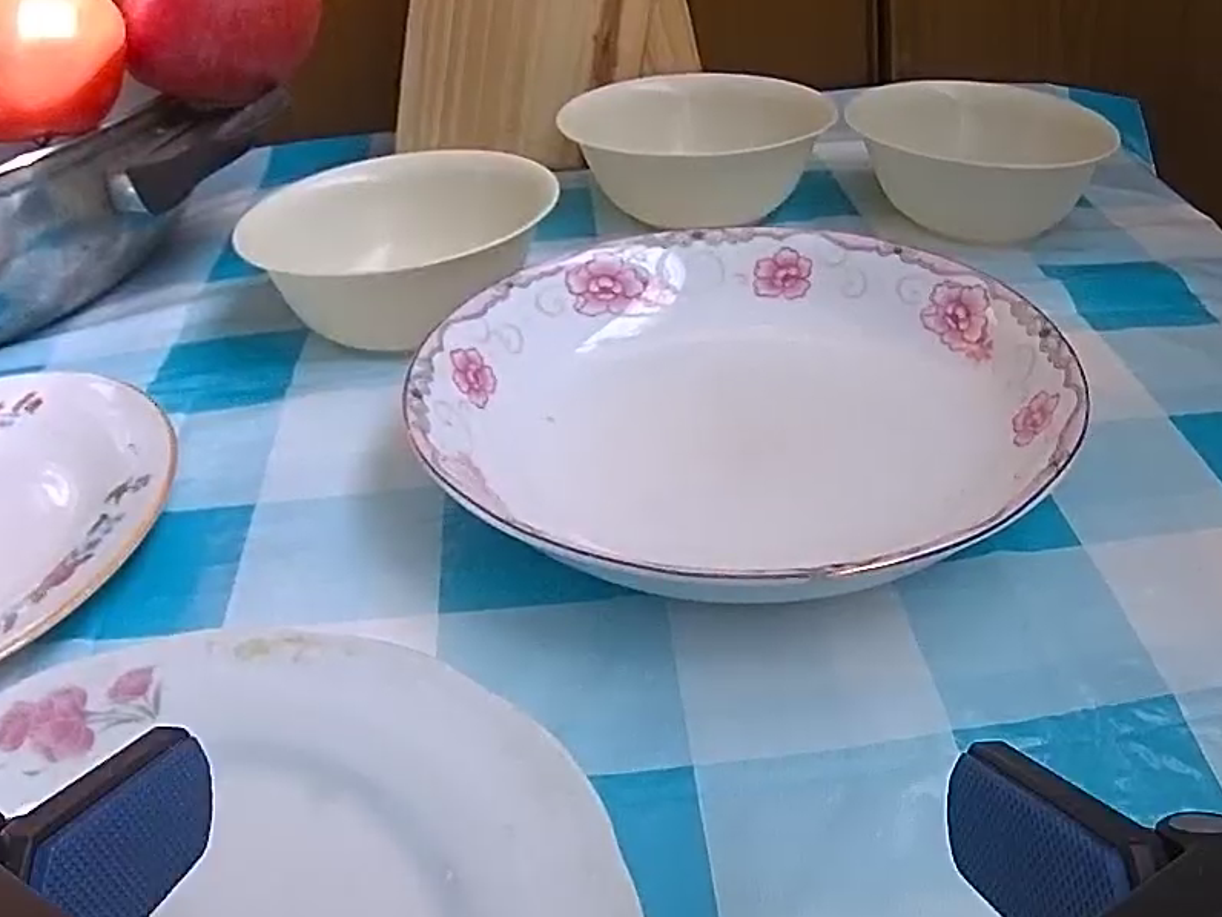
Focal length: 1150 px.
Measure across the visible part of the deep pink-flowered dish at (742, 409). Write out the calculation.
Real size: about 17.2 cm
Opposite edges: (402, 414), (1089, 414)
Apparent size = 1089 - 402 = 687 px
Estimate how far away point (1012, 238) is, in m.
0.427
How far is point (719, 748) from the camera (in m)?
0.235
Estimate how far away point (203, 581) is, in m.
0.294
